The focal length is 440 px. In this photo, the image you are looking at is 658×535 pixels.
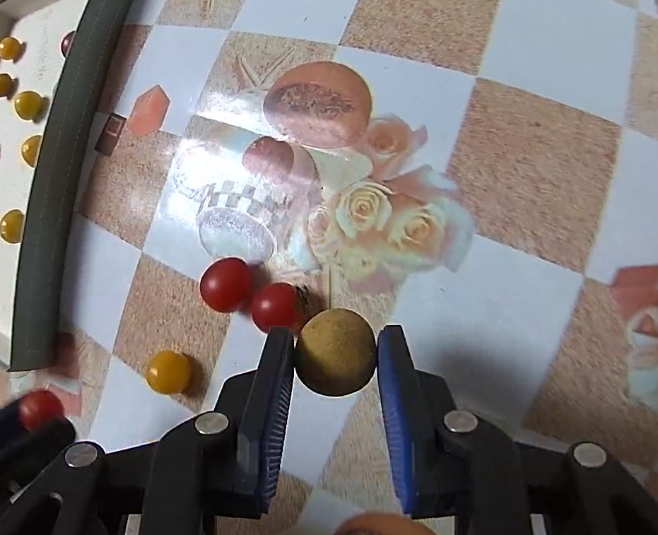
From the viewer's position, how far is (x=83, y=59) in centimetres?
21.8

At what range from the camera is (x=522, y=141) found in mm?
156

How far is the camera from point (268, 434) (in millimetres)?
83

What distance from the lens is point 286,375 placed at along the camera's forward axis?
0.11 metres

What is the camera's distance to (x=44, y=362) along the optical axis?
0.760 feet

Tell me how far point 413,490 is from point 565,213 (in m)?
0.13

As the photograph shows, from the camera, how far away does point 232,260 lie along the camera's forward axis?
184 millimetres

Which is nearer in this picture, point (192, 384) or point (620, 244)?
point (620, 244)

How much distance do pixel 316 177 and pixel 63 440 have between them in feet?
0.52

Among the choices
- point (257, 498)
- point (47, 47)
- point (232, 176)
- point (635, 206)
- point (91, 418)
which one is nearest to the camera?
point (257, 498)

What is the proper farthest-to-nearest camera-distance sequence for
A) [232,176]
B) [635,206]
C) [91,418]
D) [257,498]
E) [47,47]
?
1. [47,47]
2. [91,418]
3. [232,176]
4. [635,206]
5. [257,498]

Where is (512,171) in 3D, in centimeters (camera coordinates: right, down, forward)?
(7.3, -3.7, 15.8)

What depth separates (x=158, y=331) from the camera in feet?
0.69

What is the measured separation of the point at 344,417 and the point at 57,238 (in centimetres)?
20.0

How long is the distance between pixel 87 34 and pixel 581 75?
277 mm

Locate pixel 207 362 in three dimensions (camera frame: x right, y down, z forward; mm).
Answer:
(-58, 46, 200)

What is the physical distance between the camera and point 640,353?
0.448 feet

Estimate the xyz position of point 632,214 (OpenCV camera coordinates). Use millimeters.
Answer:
(119, -18, 140)

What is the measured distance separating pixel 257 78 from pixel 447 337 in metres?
0.15

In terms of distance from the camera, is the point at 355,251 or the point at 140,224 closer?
the point at 355,251

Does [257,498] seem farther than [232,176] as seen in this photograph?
No

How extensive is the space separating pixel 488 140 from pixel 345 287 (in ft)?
0.28

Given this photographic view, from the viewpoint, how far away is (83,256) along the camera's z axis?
235 millimetres
